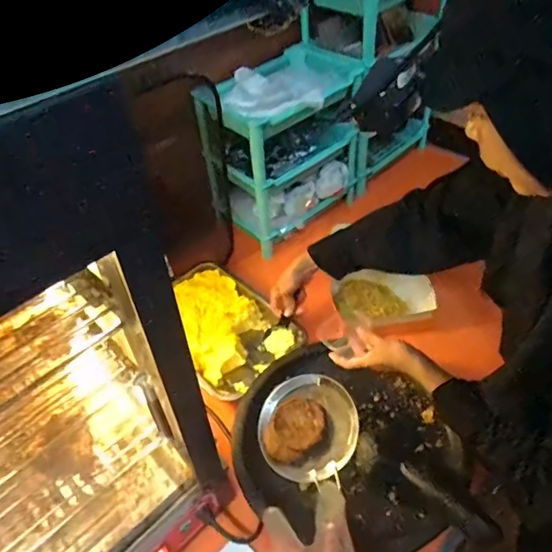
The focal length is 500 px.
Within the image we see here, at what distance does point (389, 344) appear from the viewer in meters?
0.711

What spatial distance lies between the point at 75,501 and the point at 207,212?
24.10 inches

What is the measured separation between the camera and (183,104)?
38.57 inches

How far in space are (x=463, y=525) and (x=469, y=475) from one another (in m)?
0.092

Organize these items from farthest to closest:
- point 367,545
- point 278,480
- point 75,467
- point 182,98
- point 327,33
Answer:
point 327,33 → point 182,98 → point 278,480 → point 367,545 → point 75,467

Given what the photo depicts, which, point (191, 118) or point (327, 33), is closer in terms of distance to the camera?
point (191, 118)

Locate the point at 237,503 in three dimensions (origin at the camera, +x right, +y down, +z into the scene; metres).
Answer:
(-0.055, 0.327, 0.712)

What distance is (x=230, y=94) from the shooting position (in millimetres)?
1031

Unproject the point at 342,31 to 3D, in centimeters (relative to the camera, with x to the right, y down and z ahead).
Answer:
(15.2, -55.5, 112.5)

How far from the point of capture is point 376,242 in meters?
0.802

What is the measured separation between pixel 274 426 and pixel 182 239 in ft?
1.484

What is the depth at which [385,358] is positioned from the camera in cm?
70.3

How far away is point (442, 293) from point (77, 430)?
66.3 cm

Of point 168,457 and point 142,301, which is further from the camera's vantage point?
point 142,301

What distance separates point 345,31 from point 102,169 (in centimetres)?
63.2

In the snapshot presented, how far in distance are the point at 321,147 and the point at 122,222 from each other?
455 millimetres

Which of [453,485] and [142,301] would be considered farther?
[142,301]

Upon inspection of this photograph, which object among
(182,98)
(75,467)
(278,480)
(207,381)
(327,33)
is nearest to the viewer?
(75,467)

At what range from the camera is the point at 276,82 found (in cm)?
104.8

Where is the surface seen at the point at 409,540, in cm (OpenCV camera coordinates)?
(17.7, 34.9, 65.5)

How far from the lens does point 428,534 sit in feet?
2.137

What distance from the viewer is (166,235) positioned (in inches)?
39.79

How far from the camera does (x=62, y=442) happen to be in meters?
0.575
